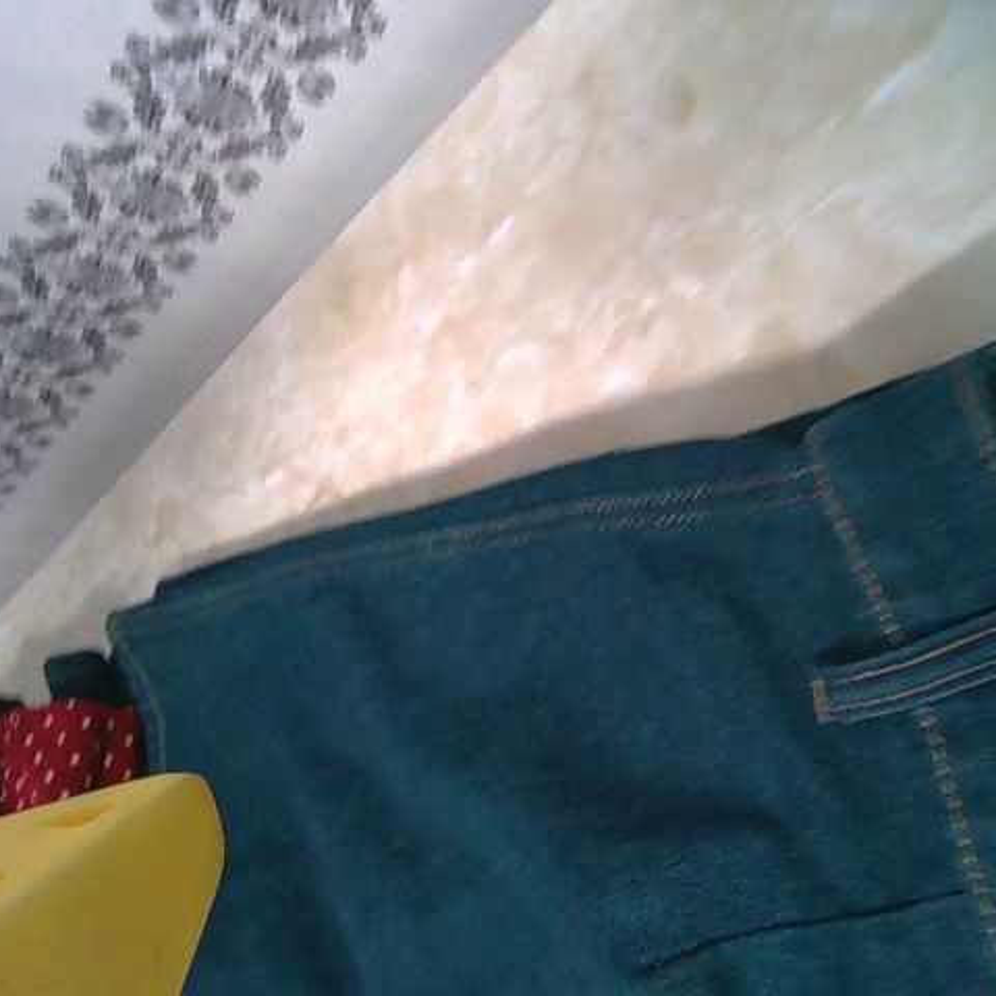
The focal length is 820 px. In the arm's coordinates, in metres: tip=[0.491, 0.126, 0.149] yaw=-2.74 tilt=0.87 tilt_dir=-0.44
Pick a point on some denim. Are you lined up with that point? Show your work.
Denim: pixel (689, 716)
Spot straight below the gripper: (938, 725)
Error right in the image ~ -0.068 m
Error up in the image ~ -0.002 m
Image right, in the arm's axes = (cos(yaw), sin(yaw)) = (cos(-2.74), sin(-2.74)) = (-0.920, -0.391)
Image up, in the arm's axes = (-sin(yaw), cos(yaw)) = (0.391, -0.920)
Move = error right * image right + error up * image up = -0.068 * (-0.920, -0.391) + (-0.002) * (0.391, -0.920) = (0.062, 0.028) m
Target = tip + move = (0.491, 0.126) + (0.062, 0.028) = (0.553, 0.154) m
Distance to move = sqrt(0.062**2 + 0.028**2) = 0.068 m
Lined up (within 0.02 m)? 0.068 >= 0.02, so no
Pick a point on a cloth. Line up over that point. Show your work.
Cloth: pixel (54, 752)
Spot straight below the gripper: (938, 725)
Error right in the image ~ -0.398 m
Error up in the image ~ -0.034 m
Image right, in the arm's axes = (cos(yaw), sin(yaw)) = (cos(-2.74), sin(-2.74)) = (-0.920, -0.391)
Image up, in the arm's axes = (-sin(yaw), cos(yaw)) = (0.391, -0.920)
Move = error right * image right + error up * image up = -0.398 * (-0.920, -0.391) + (-0.034) * (0.391, -0.920) = (0.353, 0.187) m
Target = tip + move = (0.491, 0.126) + (0.353, 0.187) = (0.844, 0.313) m
Distance to move = sqrt(0.353**2 + 0.187**2) = 0.399 m
Lined up to begin with (within 0.02 m)? 0.399 >= 0.02, so no
